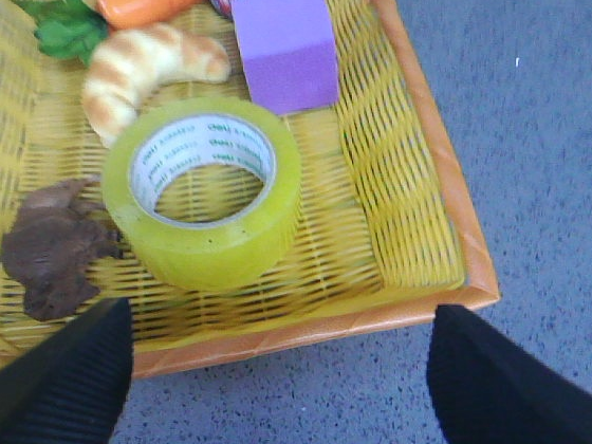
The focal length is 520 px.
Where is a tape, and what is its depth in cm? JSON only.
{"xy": [204, 189], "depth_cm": 33.5}
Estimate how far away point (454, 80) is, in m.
0.399
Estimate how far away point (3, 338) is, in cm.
27.2
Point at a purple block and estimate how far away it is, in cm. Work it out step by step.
Position in the image: (287, 48)
Endpoints: (241, 58), (334, 40)
Size in pixels = √((334 − 241)² + (58 − 40)²) = 95 px
True size ≈ 5.8 cm
Distance from the camera = focal length × true size ÷ size in pixels = 520 × 5.8 ÷ 95 = 31.7 cm
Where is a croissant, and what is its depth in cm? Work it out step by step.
Position in the image: (144, 65)
Endpoints: (83, 104), (205, 36)
Size in pixels = √((205 − 83)² + (104 − 36)²) = 140 px
True size ≈ 9.9 cm
Distance from the camera = focal length × true size ÷ size in pixels = 520 × 9.9 ÷ 140 = 36.8 cm
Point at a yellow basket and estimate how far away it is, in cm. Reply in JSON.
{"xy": [413, 182], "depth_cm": 29.1}
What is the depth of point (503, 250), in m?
0.327
